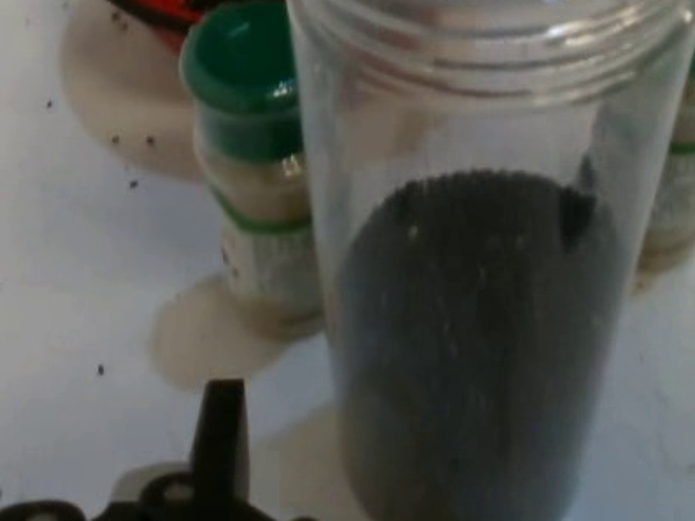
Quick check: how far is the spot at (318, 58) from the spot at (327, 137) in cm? About 1.7 centimetres
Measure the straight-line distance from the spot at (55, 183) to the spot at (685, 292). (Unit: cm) About 21.0 centimetres
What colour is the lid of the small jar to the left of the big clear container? The lid is green.
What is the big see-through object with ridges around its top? It is a clear container, like a tall plastic jar or cup.
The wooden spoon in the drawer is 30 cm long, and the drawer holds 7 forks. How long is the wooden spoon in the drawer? The wooden spoon is 30 cm long.
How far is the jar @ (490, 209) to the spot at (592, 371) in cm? About 6.9 centimetres
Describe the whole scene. A large clear container with something dark showing in its lower part stands on a white surface, with small jars behind it. Small dark specks are scattered on the left, and part of a red object shows at the top. A black piece, probably part of the gripper, is at the bottom left.
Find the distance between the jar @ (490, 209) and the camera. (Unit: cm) About 18.2 centimetres
